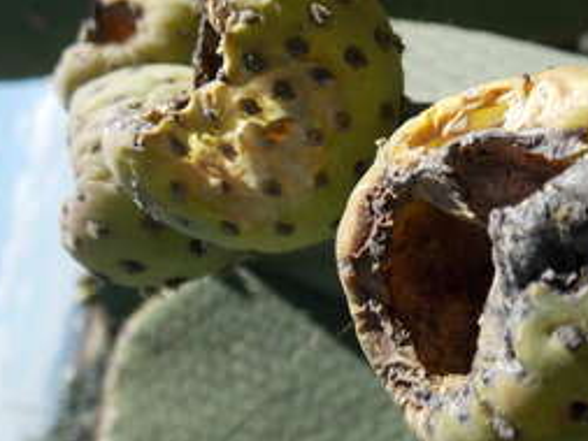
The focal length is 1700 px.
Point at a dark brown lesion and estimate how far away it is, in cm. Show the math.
Pixel: (438, 251)
Edge pixels: (389, 386), (498, 131)
Size in pixels = sqrt((498 - 389)^2 + (386 - 131)^2) = 277 px
Physical size: about 3.8 cm
Distance from the camera = focal length * physical size / size in pixels = 1700 * 3.8 / 277 = 23.3 cm
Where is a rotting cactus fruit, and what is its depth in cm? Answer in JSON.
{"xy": [547, 277], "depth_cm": 21.1}
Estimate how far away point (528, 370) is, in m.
0.210
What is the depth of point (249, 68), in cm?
26.4
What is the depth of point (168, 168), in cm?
26.3
